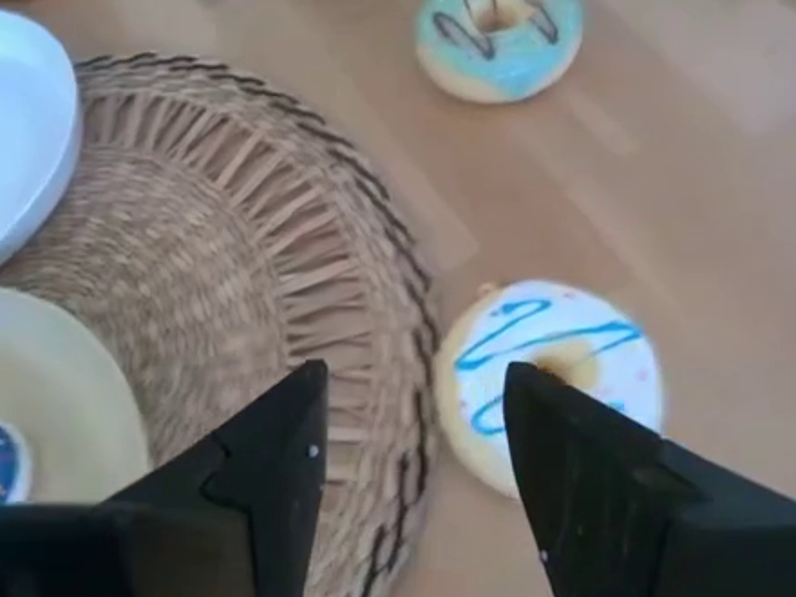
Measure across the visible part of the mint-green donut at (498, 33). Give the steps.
Real size ≈ 8.0 cm
Edges: (415, 41), (579, 41)
Size in the image = 579 - 415 = 164 px
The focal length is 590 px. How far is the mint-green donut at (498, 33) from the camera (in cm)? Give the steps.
Depth = focal length * real size / size in the image = 590 * 8.0 / 164 = 28.8 cm
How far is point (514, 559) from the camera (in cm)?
21.7
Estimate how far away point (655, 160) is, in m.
0.275
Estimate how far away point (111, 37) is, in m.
0.358
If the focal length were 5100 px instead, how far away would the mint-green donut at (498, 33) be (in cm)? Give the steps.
Depth = focal length * real size / size in the image = 5100 * 8.0 / 164 = 248.8 cm
